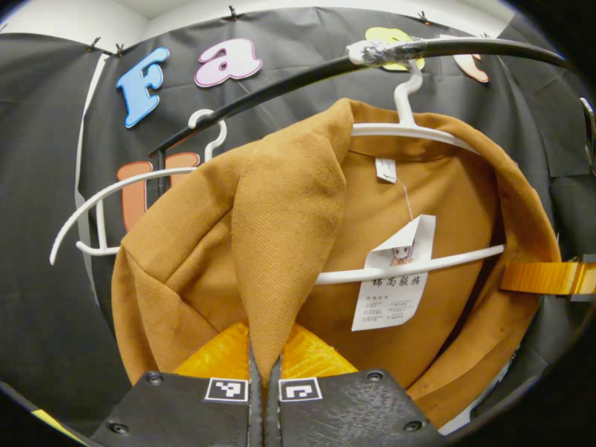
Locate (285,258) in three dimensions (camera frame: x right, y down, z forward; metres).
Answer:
(-0.005, 0.018, 0.106)

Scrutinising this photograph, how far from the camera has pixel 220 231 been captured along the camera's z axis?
0.393ft

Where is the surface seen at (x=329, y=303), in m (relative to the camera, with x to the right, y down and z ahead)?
(0.021, 0.058, 0.143)

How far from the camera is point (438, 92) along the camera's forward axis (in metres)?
0.500

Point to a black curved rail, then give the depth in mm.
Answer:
(275, 89), 184 mm

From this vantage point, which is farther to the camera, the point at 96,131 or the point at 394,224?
the point at 96,131

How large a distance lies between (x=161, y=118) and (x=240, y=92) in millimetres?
260

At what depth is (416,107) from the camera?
512 mm

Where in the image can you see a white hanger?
(415, 126)

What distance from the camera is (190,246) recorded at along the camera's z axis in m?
0.113

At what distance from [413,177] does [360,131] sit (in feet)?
0.184

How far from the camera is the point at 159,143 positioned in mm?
566

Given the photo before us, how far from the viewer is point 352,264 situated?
0.472 ft

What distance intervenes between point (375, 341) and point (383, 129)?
0.165m

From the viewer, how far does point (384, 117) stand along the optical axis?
14.1 cm

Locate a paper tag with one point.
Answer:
(396, 282)

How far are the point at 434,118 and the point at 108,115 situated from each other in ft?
3.010

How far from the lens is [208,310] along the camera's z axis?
12.2cm

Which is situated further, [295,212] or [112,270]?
[112,270]

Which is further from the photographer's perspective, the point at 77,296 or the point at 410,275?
the point at 77,296
